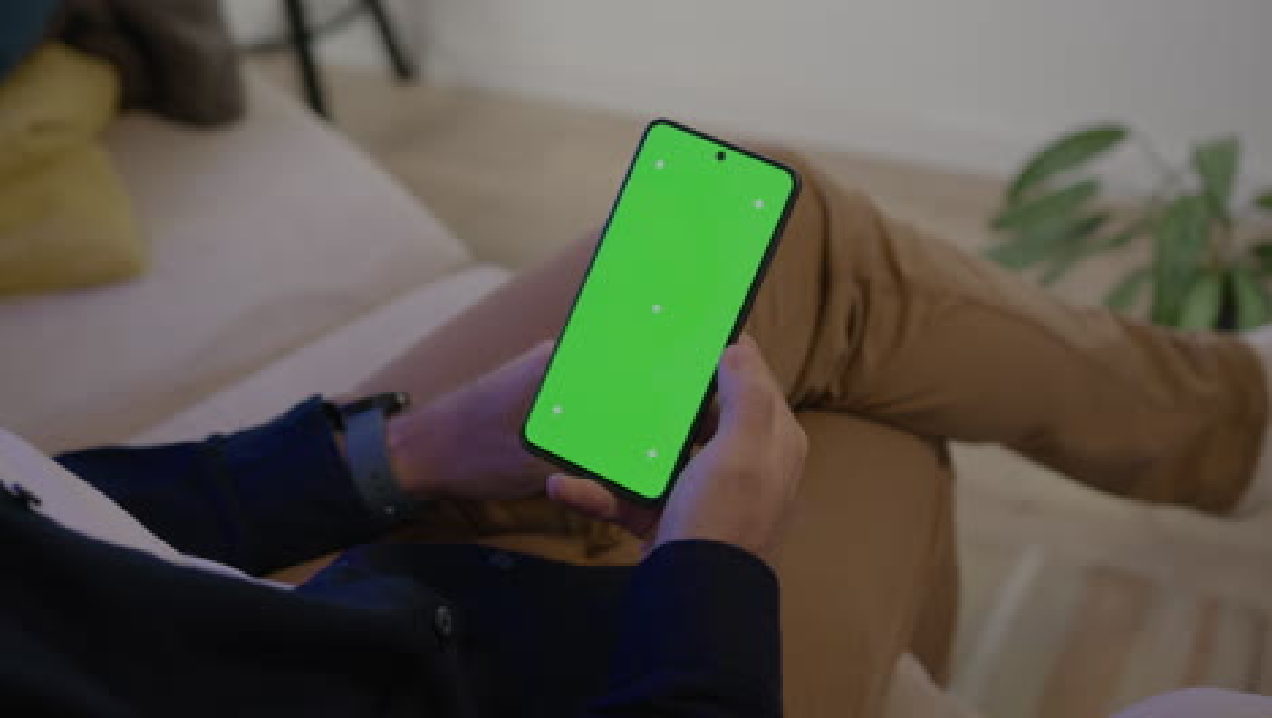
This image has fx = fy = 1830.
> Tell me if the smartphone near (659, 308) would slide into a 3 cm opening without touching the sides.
no
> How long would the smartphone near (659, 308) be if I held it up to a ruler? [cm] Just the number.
15.4
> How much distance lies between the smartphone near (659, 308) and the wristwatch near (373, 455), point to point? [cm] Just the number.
15.2
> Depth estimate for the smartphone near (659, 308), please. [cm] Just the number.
78.8
